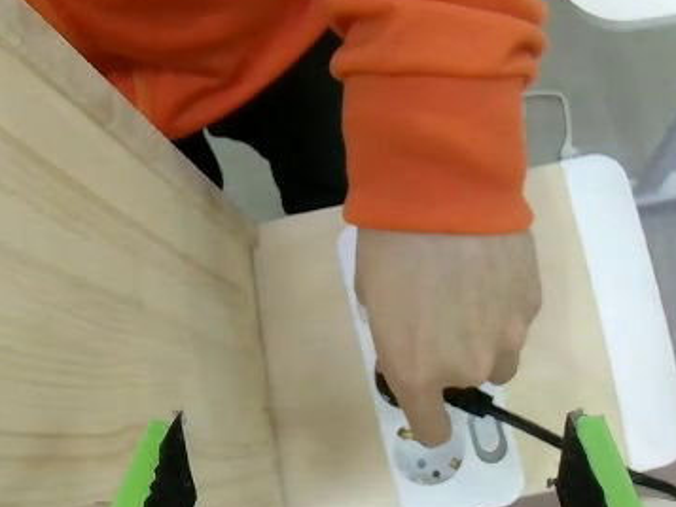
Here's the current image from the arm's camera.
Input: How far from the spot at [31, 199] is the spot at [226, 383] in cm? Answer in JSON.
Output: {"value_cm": 17.1}
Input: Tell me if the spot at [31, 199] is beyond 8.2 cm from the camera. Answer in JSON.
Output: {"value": true}
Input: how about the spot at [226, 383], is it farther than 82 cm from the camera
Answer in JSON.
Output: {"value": false}
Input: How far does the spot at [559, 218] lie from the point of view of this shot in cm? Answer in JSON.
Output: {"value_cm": 41.0}
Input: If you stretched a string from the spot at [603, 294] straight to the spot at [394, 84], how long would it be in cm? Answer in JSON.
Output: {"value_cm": 21.3}
